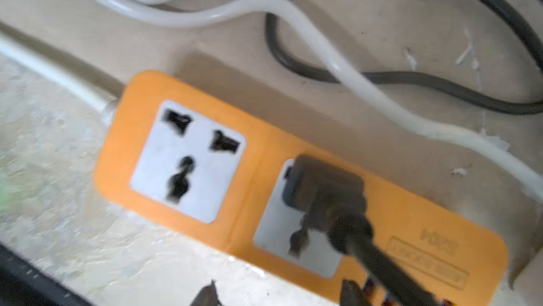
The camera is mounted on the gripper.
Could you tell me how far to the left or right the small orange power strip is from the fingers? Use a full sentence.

The lateral offset of the small orange power strip from the gripper fingertips is 3.2 cm left.

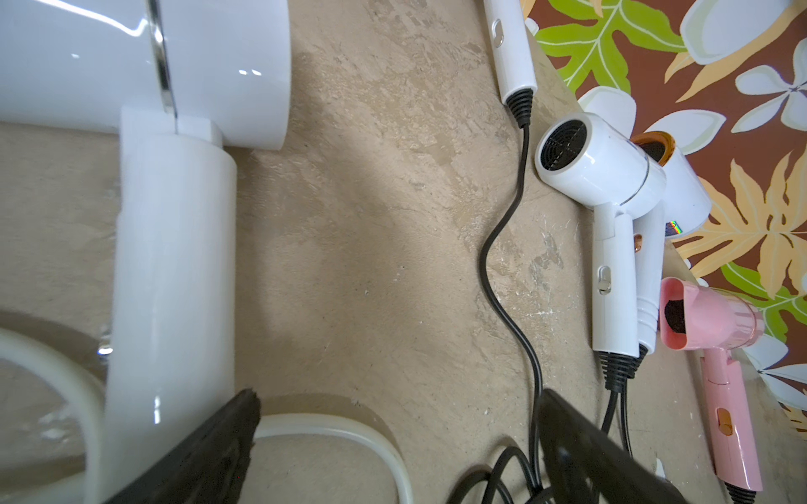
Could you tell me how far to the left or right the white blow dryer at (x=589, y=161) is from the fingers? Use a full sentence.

The lateral offset of the white blow dryer at (x=589, y=161) from the gripper fingertips is 16.2 cm right.

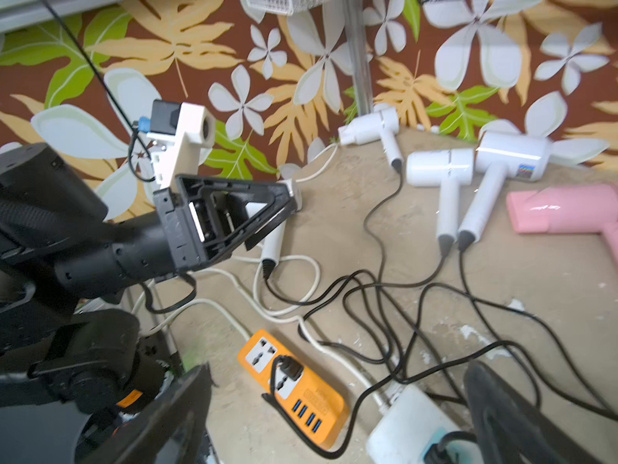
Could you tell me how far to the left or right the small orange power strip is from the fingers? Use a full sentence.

The lateral offset of the small orange power strip from the gripper fingertips is 3.4 cm left.

